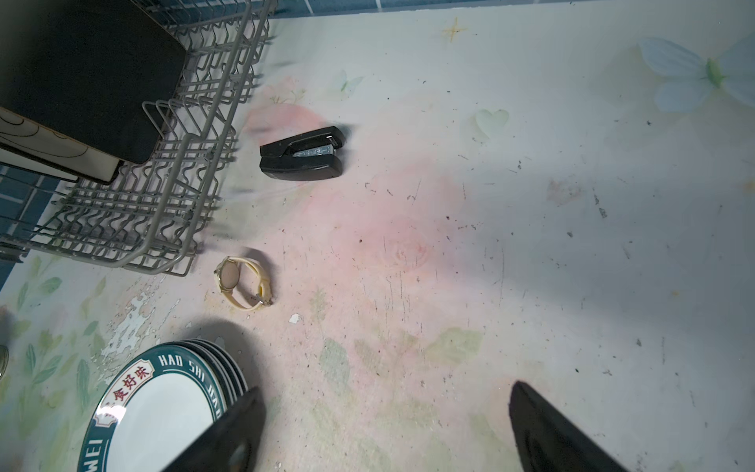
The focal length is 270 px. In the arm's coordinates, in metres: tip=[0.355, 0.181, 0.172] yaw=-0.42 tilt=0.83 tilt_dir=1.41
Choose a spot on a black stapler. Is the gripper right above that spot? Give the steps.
Black stapler: at (300, 158)
Spot straight below the gripper: (430, 363)
Error right in the image: about -0.135 m
Error up in the image: about 0.206 m
Image right, in the arm's axes = (cos(yaw), sin(yaw)) = (cos(-0.42), sin(-0.42)) = (0.913, -0.408)
Image up, in the arm's axes = (-sin(yaw), cos(yaw)) = (0.408, 0.913)
Move = error right * image right + error up * image up = -0.135 * (0.913, -0.408) + 0.206 * (0.408, 0.913) = (-0.039, 0.243) m
New position = tip + move = (0.355, 0.181) + (-0.039, 0.243) = (0.316, 0.424) m
Distance to move = sqrt((-0.039)^2 + 0.243^2) = 0.246 m
Lined up (within 0.02 m)? 0.246 >= 0.02, so no
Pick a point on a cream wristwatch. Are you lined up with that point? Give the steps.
Cream wristwatch: at (226, 272)
Spot straight below the gripper: (430, 363)
Error right in the image: about -0.224 m
Error up in the image: about 0.086 m
Image right, in the arm's axes = (cos(yaw), sin(yaw)) = (cos(-0.42), sin(-0.42)) = (0.913, -0.408)
Image up, in the arm's axes = (-sin(yaw), cos(yaw)) = (0.408, 0.913)
Move = error right * image right + error up * image up = -0.224 * (0.913, -0.408) + 0.086 * (0.408, 0.913) = (-0.169, 0.170) m
New position = tip + move = (0.355, 0.181) + (-0.169, 0.170) = (0.186, 0.351) m
Distance to move = sqrt((-0.169)^2 + 0.170^2) = 0.240 m
Lined up (within 0.02 m)? 0.240 >= 0.02, so no
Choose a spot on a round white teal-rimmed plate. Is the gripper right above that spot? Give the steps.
Round white teal-rimmed plate: at (161, 404)
Spot straight below the gripper: (430, 363)
Error right in the image: about -0.295 m
Error up in the image: about -0.045 m
Image right, in the arm's axes = (cos(yaw), sin(yaw)) = (cos(-0.42), sin(-0.42)) = (0.913, -0.408)
Image up, in the arm's axes = (-sin(yaw), cos(yaw)) = (0.408, 0.913)
Move = error right * image right + error up * image up = -0.295 * (0.913, -0.408) + (-0.045) * (0.408, 0.913) = (-0.288, 0.079) m
New position = tip + move = (0.355, 0.181) + (-0.288, 0.079) = (0.067, 0.260) m
Distance to move = sqrt((-0.288)^2 + 0.079^2) = 0.299 m
Lined up (within 0.02 m)? 0.299 >= 0.02, so no
